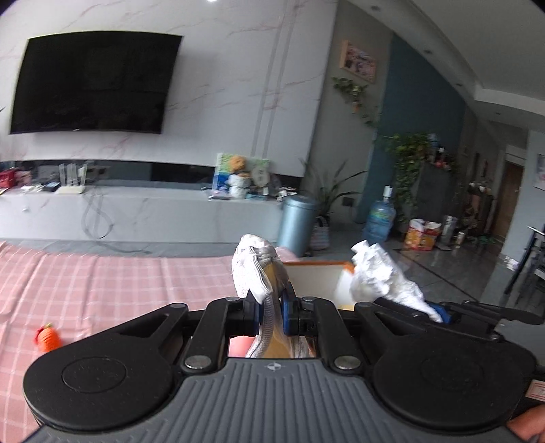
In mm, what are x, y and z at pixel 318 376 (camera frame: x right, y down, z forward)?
(11, 38, 56)

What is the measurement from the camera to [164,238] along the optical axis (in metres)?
1.571

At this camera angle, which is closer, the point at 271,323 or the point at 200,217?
the point at 271,323

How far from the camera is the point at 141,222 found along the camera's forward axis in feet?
4.793

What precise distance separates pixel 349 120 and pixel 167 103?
1.600 meters

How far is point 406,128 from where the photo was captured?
2.508 metres

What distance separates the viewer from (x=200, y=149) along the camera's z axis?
5.618 ft

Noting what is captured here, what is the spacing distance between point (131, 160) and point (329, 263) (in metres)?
1.580

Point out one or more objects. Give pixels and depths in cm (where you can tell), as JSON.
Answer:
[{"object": "grey-beige cloth pouch", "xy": [255, 269], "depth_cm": 12.0}, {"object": "small knitted orange toy", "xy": [47, 339]}, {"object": "pink checked tablecloth", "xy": [102, 283], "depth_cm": 45.7}]

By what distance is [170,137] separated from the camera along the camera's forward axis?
1.585 m

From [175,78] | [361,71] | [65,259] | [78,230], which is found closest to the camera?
[65,259]

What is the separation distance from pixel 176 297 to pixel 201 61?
1654 mm

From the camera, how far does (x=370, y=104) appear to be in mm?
2196

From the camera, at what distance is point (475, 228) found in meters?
3.868

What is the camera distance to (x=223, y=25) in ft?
4.545

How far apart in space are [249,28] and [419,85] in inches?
85.67

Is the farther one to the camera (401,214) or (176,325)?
(401,214)

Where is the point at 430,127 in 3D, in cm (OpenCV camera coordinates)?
(206.0, -133.0, 270.4)
